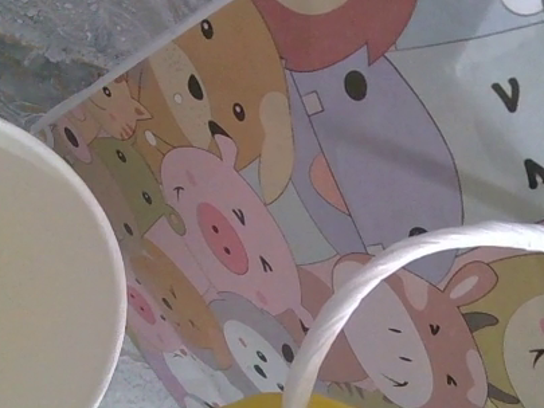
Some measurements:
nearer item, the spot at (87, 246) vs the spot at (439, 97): The spot at (439, 97)
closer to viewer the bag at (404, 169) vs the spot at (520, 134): The spot at (520, 134)
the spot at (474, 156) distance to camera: 10.6 centimetres
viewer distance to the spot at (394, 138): 11.7 centimetres
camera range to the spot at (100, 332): 13.3 centimetres
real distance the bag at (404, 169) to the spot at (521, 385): 5.9 centimetres
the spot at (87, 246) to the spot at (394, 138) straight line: 8.1 centimetres
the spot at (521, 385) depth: 12.2 centimetres
